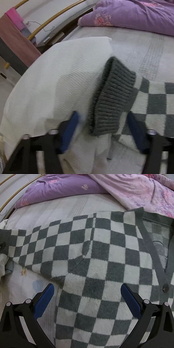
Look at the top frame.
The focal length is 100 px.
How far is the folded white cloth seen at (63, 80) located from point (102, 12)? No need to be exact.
About 49 cm.
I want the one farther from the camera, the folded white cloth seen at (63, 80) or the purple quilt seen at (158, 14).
The purple quilt.
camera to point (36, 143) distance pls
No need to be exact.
About 7 cm.
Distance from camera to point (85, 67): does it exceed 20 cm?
No.
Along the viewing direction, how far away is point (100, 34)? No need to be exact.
About 44 cm.
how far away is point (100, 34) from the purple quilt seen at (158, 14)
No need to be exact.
About 31 cm.
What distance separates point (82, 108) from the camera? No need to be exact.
About 16 cm.
